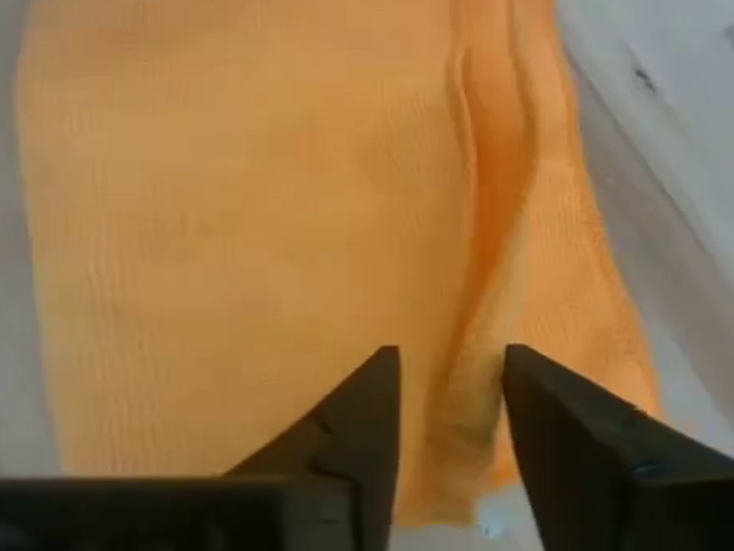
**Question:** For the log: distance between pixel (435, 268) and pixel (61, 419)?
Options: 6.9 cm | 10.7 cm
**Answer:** 10.7 cm

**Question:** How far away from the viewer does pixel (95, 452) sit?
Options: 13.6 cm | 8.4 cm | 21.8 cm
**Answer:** 13.6 cm

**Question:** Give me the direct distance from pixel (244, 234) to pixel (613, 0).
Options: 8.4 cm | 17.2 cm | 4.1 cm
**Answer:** 17.2 cm

